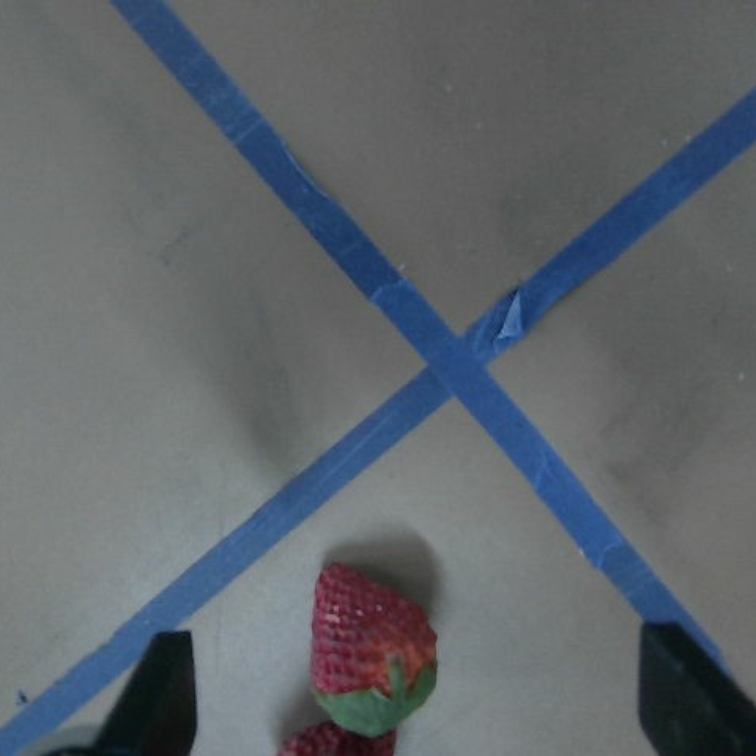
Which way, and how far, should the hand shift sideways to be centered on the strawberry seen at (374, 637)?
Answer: Left: 0.8 centimeters
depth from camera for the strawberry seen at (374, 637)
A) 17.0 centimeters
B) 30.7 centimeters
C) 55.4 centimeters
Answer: A
